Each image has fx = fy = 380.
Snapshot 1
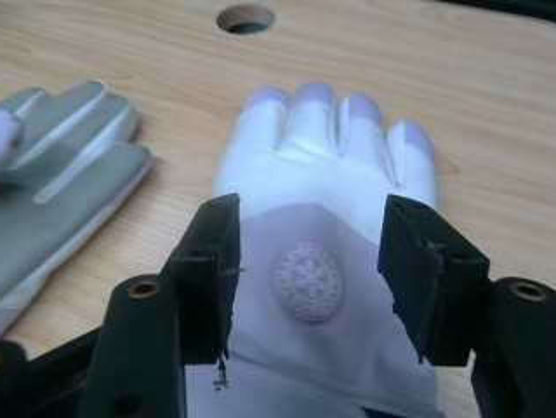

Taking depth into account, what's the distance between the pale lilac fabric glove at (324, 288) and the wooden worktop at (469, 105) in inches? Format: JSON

{"answer_in": 7.9}

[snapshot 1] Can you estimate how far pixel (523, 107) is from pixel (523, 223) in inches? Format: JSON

{"answer_in": 3.9}

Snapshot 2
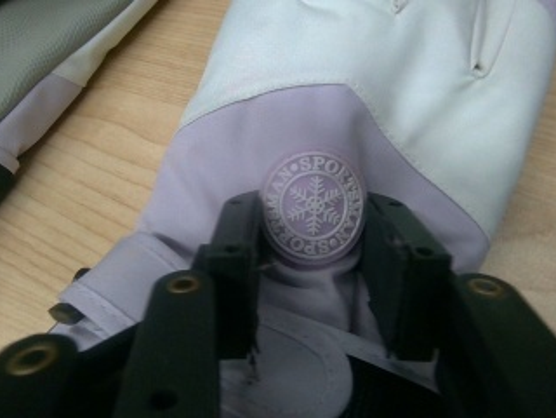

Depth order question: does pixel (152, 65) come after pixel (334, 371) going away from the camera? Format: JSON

{"answer": true}

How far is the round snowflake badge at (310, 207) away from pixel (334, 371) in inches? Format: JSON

{"answer_in": 1.4}

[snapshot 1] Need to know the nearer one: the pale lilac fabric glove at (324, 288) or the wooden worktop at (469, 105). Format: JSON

{"answer": "pale lilac fabric glove"}

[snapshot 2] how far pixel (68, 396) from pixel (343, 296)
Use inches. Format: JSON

{"answer_in": 2.4}

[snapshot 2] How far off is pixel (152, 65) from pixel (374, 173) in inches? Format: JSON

{"answer_in": 5.0}

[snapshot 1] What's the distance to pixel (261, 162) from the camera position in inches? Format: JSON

{"answer_in": 7.0}

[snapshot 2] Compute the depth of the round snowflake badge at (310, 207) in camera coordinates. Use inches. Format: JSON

{"answer_in": 3.5}

